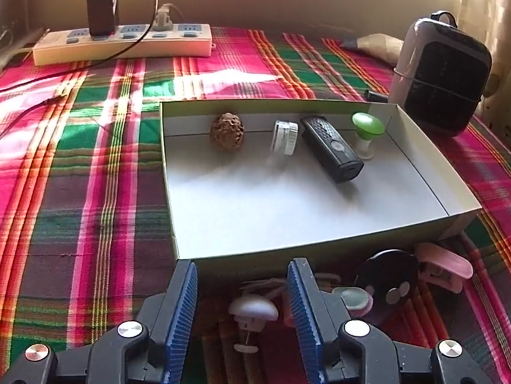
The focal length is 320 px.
If a loop walks image rows from top to bottom, which of the power strip or the black remote does it hit first?
=> The power strip
Which direction should the power strip be pushed, toward the camera or away from the camera, so it ends up the same distance from the lens as the pink clip?
=> Toward the camera
Would the left-right distance between the black round fob and the walnut start shrinking if the black round fob rolled toward the right of the picture?
=> No
Cutting away the image from the bottom up, is the black round fob gone before the black remote?
=> Yes
If this photo were mirrored side-to-side, on which side of centre would the black round fob be: right or left?
=> Left
If a divider is placed between the pink clip and the walnut, on which side of it in the image does the walnut end up, right or left?
=> Left
